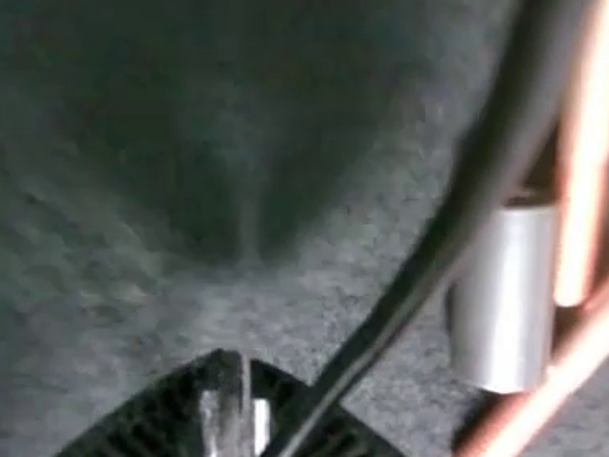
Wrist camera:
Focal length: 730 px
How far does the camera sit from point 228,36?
0.123 metres or so.
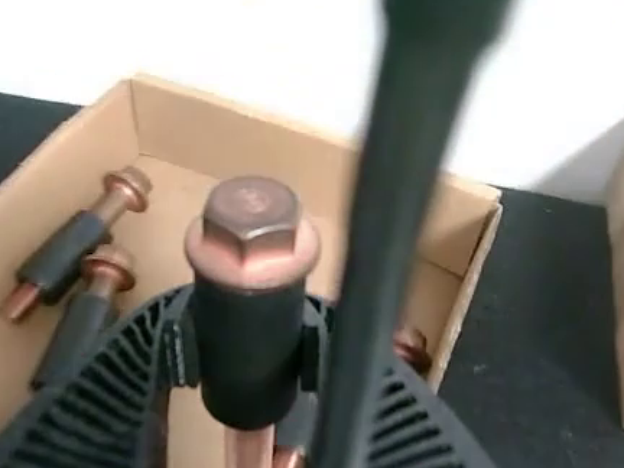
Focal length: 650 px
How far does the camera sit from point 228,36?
0.274 metres or so.
